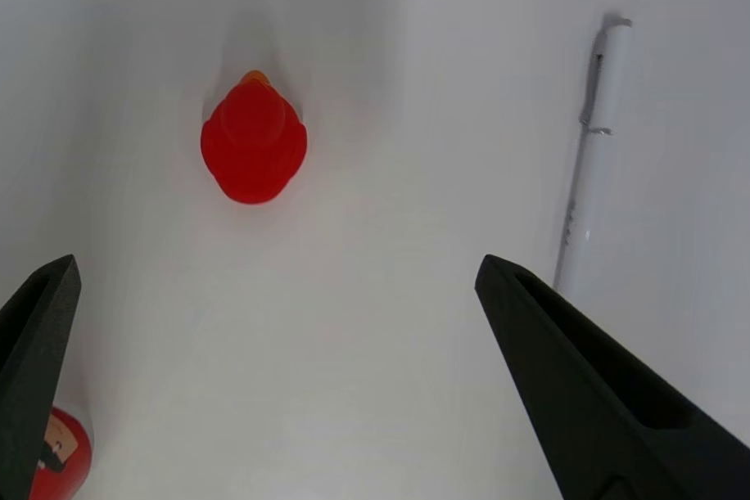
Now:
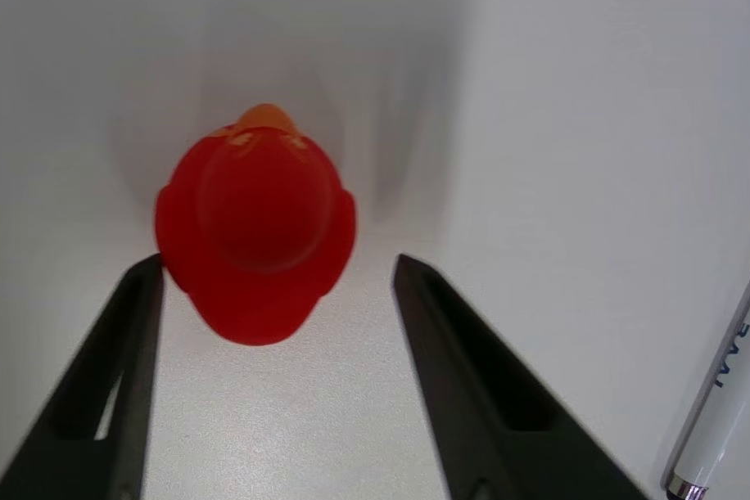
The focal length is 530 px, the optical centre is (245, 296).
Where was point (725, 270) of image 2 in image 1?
[553, 174]
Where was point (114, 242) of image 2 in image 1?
[182, 167]
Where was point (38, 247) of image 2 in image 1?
[142, 171]
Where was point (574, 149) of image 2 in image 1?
[440, 104]
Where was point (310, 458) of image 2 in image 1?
[299, 304]
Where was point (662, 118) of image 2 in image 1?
[490, 85]
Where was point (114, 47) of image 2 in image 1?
[184, 65]
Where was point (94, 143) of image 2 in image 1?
[173, 114]
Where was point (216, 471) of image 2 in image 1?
[240, 312]
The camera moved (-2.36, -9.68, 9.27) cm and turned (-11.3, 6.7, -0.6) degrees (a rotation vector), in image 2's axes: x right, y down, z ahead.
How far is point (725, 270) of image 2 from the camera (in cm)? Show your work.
Match in image 1: (553, 174)
Lens distortion: small
With the camera's turn undone = (553, 174) rotated by (11.3, -6.7, 0.6) degrees = (493, 71)
Shift in x = 493 - 725 = -232 px
Pixels from centre = 493 - 245 = 248 px
Depth = (focal length * move right - pixels from centre * move ahead) / shift = (530 * (-2.36) - 248 * 9.27) / (-232) = (-1250.8 - 2298.96) / (-232) = -3549.76 / (-232) = 15.3 cm
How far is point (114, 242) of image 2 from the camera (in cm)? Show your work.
Match in image 1: (182, 167)
Lens distortion: small
With the camera's turn undone = (182, 167) rotated by (11.3, -6.7, 0.6) degrees = (113, 44)
Shift in y = 44 - 242 = -198 px
Pixels from centre = 44 - 296 = -252 px
Depth = (focal length * move down - pixels from centre * move ahead) / shift = (530 * (-9.68) - (-252) * 9.27) / (-198) = (-5130.4 - (-2336.04)) / (-198) = -2794.36 / (-198) = 14.1 cm
